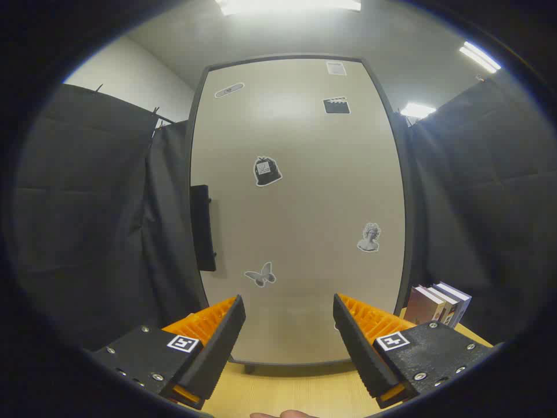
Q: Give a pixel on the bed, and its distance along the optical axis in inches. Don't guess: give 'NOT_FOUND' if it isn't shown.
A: NOT_FOUND
Q: Depth comparison between the spot at <440, 244> and the shut cabinet door @ <299, 209>: which is farther? Don't guess: give 'NOT_FOUND' if it isn't shown.
A: The spot at <440, 244>.
Q: Where in the image do you see the dark handle, and how far from the camera (in inches)? Don't guess: give 'NOT_FOUND' if it isn't shown.
A: <203, 227>, 10.8in
Q: From this vantage point, how far off is the spot at <319, 328>? [inches]
A: 10.5in.
Q: How far is the spot at <196, 133> away from the spot at <354, 331>? [inches]
A: 14.6in.
